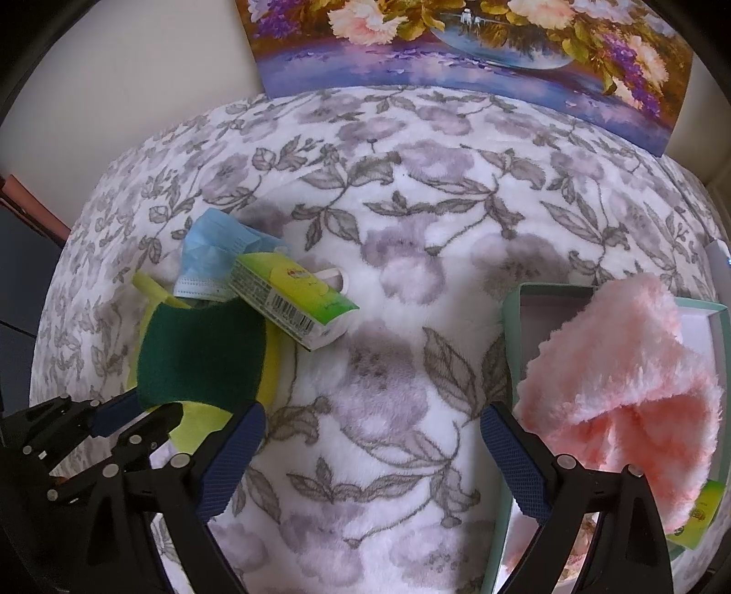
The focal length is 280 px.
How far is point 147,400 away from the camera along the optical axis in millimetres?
132

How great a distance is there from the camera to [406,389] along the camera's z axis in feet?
0.515

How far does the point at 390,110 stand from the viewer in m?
0.234

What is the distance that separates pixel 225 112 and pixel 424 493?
0.512m

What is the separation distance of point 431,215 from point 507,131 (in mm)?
149

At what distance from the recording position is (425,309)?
16.9cm

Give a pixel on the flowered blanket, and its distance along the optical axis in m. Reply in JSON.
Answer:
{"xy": [393, 283], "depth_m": 0.176}

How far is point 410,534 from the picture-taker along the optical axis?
13.1 cm

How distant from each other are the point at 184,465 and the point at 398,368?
123mm

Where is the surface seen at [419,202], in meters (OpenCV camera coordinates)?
(0.036, -0.089, 0.192)

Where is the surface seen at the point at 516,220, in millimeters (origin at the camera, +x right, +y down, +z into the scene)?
(108, -75, 178)

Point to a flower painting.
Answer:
(457, 46)

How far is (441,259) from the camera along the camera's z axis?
0.177 metres

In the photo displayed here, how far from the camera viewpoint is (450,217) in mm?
185

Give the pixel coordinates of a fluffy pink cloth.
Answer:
[626, 375]

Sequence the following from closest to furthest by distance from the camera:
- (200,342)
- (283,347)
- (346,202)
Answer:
1. (200,342)
2. (283,347)
3. (346,202)

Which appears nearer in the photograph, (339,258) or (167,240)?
(339,258)

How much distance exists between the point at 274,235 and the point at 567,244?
0.741ft

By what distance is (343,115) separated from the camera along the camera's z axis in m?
0.241

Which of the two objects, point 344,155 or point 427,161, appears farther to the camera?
point 344,155

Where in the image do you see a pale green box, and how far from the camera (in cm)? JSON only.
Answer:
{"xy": [512, 311], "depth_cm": 14.0}
